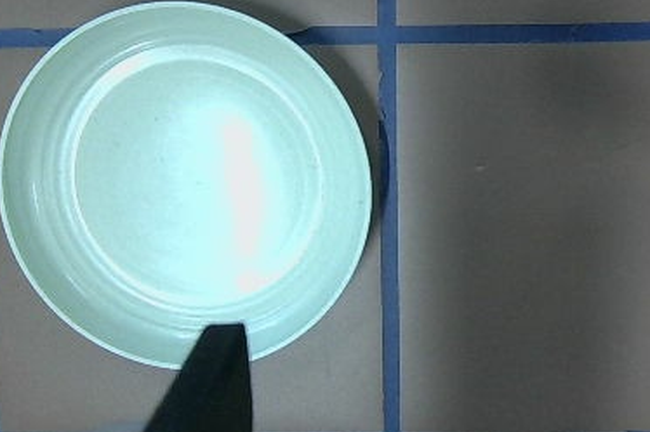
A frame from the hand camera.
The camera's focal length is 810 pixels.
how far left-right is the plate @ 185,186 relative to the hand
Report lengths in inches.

Maybe 6 inches to the left.

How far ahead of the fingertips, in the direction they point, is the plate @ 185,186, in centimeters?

That'd be 28 centimeters.

